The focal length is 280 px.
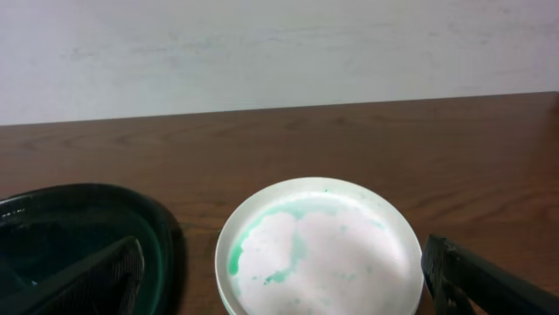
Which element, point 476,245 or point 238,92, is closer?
point 476,245

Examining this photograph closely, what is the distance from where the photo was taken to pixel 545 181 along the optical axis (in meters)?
0.36

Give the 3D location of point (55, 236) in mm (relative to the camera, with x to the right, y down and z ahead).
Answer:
(-272, 98, 344)

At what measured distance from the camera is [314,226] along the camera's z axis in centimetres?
30.9

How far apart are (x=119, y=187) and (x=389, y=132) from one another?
442 millimetres

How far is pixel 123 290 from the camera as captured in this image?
8.4cm

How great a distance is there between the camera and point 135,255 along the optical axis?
91 millimetres

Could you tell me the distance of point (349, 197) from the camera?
1.065ft

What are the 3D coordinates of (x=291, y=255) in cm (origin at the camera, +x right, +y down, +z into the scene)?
(1.4, 9.8, 28.3)

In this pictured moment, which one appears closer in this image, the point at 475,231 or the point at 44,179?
the point at 475,231

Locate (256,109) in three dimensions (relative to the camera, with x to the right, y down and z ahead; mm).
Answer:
(-46, -104, 637)

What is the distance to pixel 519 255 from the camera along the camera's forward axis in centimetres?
27.1

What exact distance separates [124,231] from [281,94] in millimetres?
401

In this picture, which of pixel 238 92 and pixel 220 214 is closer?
pixel 220 214

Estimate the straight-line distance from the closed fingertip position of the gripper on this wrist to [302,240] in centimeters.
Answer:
20.9

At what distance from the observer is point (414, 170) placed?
40.2cm

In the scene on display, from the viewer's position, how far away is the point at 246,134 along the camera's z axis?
0.54m

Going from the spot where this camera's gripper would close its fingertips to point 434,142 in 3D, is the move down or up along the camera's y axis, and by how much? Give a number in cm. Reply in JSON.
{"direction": "up", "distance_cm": 5.8}

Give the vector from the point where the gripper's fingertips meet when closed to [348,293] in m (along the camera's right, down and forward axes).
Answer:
(0.062, 0.084, 0.150)

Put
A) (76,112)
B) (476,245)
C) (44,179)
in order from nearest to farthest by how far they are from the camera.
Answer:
(476,245) → (44,179) → (76,112)

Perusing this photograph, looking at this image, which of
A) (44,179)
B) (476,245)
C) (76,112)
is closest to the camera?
(476,245)

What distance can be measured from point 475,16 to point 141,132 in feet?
2.25

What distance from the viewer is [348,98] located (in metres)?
0.61

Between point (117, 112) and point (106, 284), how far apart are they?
0.67 meters

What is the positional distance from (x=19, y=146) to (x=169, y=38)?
1.277ft

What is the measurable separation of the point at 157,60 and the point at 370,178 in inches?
18.75

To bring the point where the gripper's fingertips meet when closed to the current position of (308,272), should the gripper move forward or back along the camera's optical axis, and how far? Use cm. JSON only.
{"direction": "forward", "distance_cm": 17.1}
